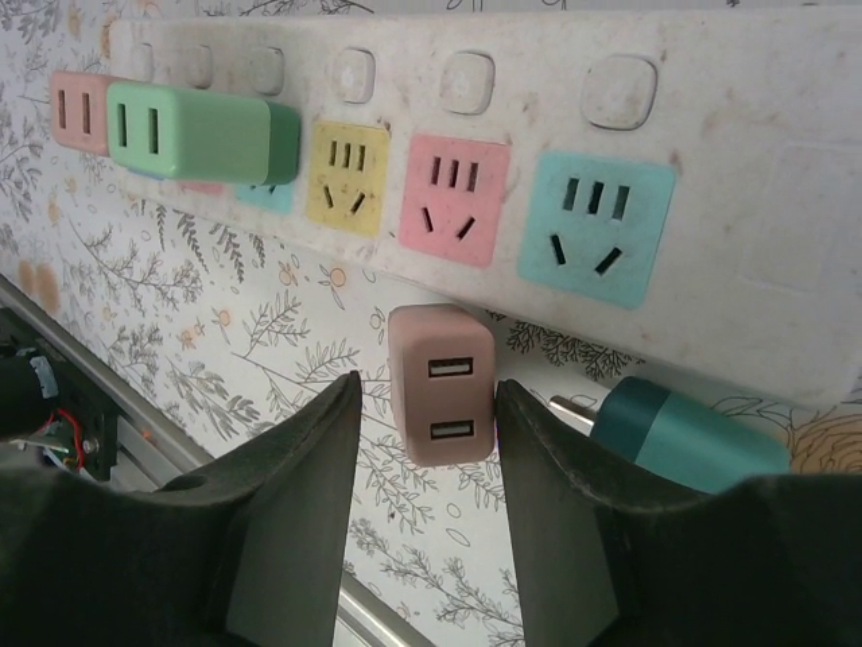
**Which side of the teal plug at pixel (687, 432), right or left in the camera view, faces away from the white power strip?**
Right.

**After spinning the image a half circle, would the green plug at pixel (204, 131) lie left or right of centre?**
Right.

**If the image's left-right axis were kept as is, which side of the green plug at pixel (204, 131) would the teal plug at pixel (687, 432) be on: left or right?**
Right.

